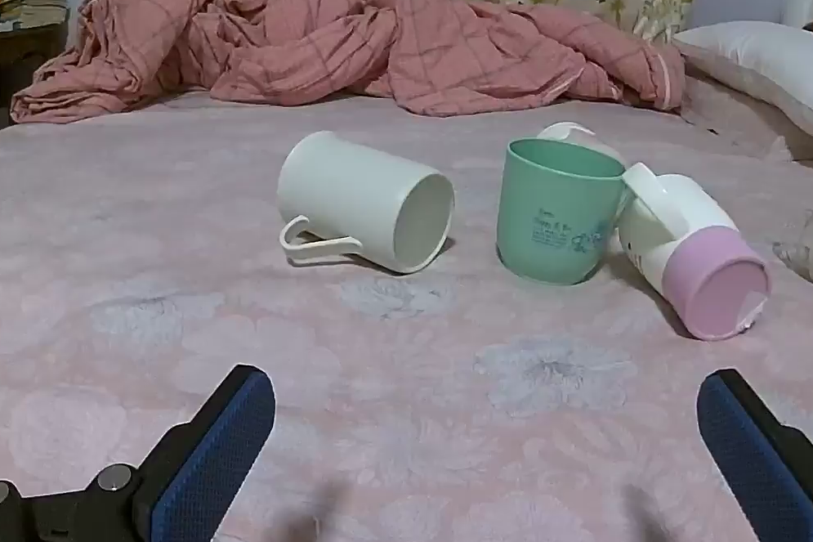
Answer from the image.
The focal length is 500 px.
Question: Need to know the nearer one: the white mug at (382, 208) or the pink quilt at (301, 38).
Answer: the white mug

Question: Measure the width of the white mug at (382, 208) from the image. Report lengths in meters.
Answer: 0.075 m

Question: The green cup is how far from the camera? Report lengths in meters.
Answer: 0.328 m

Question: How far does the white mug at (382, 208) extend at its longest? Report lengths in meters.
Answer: 0.131 m

